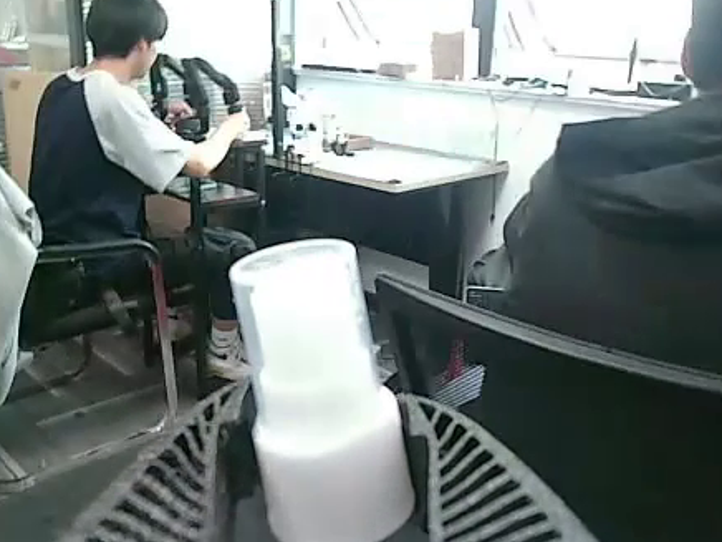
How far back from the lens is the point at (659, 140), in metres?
Depth: 0.694 m.
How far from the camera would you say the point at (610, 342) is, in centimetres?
Roughly 68.7 cm from the viewpoint.
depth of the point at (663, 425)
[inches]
It's 24.8 in away.
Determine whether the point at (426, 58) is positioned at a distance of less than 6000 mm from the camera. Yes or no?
Yes.
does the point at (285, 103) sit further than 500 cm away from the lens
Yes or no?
No.
